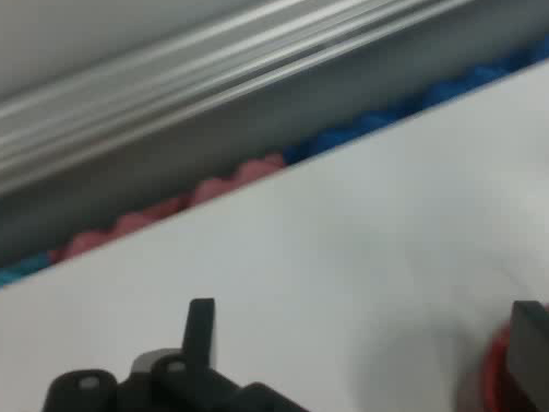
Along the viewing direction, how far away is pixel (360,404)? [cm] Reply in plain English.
The z-distance from the camera to pixel (360,404) is 43.5 cm.
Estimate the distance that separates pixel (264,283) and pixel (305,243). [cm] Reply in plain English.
The distance separating pixel (264,283) and pixel (305,243) is roughly 4.2 cm.
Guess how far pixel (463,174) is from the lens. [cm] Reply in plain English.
From the viewpoint of this photo, pixel (463,174) is 50.3 cm away.
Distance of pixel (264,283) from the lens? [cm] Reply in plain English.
The estimated depth of pixel (264,283) from the camera is 46.7 cm.
